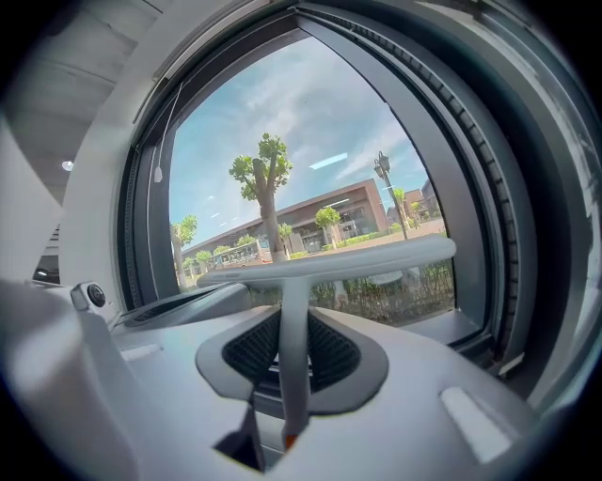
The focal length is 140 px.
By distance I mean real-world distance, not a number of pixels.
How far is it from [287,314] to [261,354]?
0.105ft

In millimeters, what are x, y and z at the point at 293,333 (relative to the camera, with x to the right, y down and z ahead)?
(-3, 66, 87)

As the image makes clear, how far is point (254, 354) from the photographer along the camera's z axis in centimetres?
6.7

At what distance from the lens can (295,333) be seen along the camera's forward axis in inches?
3.42

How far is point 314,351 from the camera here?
8.3 cm

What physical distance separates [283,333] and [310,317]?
0.077ft

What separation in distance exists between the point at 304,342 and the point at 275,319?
26 millimetres

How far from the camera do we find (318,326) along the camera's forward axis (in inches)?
3.12

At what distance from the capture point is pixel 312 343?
8.5 centimetres

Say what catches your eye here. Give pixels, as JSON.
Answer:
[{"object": "squeegee", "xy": [324, 261]}]

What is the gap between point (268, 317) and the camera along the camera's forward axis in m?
0.080

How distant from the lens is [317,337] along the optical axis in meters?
0.081

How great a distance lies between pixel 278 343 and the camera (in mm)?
89

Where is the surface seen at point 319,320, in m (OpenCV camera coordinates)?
(0.014, 0.051, 0.079)
